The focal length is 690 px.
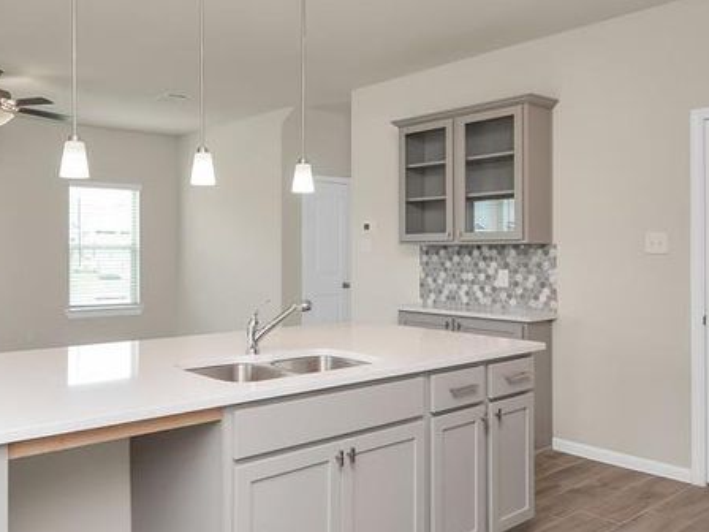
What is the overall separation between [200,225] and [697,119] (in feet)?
17.4

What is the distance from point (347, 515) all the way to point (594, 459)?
261 cm

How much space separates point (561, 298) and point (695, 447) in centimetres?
110

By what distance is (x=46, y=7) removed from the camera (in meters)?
3.71

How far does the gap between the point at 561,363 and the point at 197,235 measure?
466 cm

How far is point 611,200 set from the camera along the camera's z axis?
14.4 ft

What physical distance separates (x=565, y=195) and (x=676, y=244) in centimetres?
74

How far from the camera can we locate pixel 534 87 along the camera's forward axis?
15.4 ft

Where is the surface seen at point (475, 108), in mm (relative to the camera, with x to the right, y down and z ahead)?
(778, -1052, 4697)

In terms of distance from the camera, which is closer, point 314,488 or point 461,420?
point 314,488

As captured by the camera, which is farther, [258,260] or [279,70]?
[258,260]

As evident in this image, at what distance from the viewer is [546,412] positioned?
15.2 feet

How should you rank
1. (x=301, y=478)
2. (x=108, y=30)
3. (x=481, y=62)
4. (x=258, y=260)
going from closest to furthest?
(x=301, y=478) → (x=108, y=30) → (x=481, y=62) → (x=258, y=260)

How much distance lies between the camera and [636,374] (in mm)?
4285

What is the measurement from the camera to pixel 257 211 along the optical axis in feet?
23.1

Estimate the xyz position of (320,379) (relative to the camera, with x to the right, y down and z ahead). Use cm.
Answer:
(-12, 36, 222)

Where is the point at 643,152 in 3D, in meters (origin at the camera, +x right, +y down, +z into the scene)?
(1.64, -0.66, 4.23)

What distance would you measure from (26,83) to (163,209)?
2.79m

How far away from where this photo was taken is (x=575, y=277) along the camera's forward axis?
15.0 ft

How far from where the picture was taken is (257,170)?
7021 millimetres

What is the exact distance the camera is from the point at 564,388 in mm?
4608

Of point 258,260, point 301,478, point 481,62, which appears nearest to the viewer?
point 301,478

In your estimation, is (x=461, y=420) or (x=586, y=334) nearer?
(x=461, y=420)
